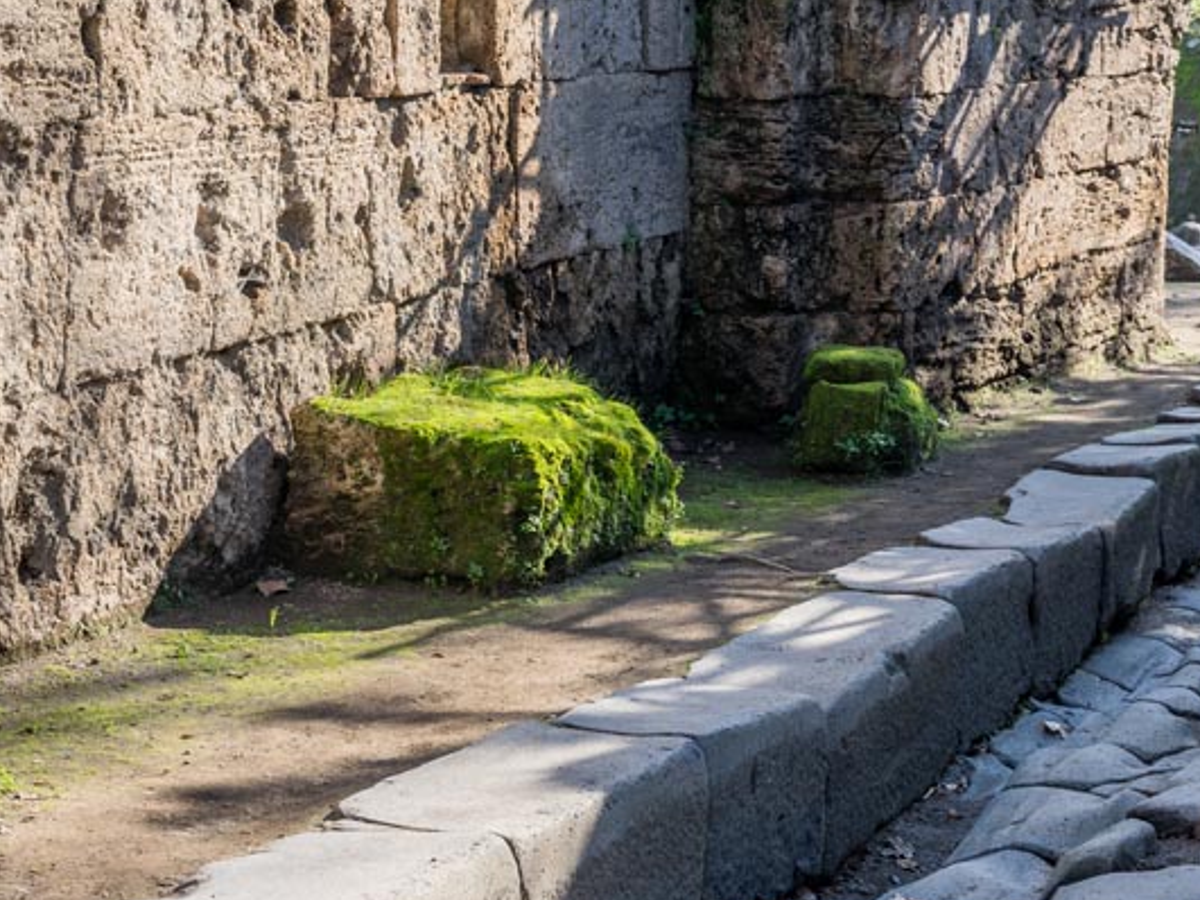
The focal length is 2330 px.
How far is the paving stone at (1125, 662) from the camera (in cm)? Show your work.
Edges: (1078, 673), (1185, 654)
True size ≈ 31.5 cm
Apparent size = √((1185 − 1078)² + (673 − 654)²) = 109 px
Depth = focal length × true size ÷ apparent size = 2330 × 31.5 ÷ 109 = 673.3 cm
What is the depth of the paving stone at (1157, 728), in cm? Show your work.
Edges: (1125, 705), (1198, 746)
True size ≈ 21.5 cm
Apparent size = √((1198 − 1125)² + (746 − 705)²) = 84 px
Depth = focal length × true size ÷ apparent size = 2330 × 21.5 ÷ 84 = 596.4 cm
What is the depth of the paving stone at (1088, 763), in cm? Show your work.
Edges: (1010, 782), (1149, 767)
True size ≈ 34.1 cm
Apparent size = √((1149 − 1010)² + (782 − 767)²) = 140 px
Depth = focal length × true size ÷ apparent size = 2330 × 34.1 ÷ 140 = 567.5 cm
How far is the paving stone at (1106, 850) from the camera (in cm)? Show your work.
Edges: (1054, 870), (1157, 836)
True size ≈ 22.3 cm
Apparent size = √((1157 − 1054)² + (870 − 836)²) = 108 px
Depth = focal length × true size ÷ apparent size = 2330 × 22.3 ÷ 108 = 481.1 cm
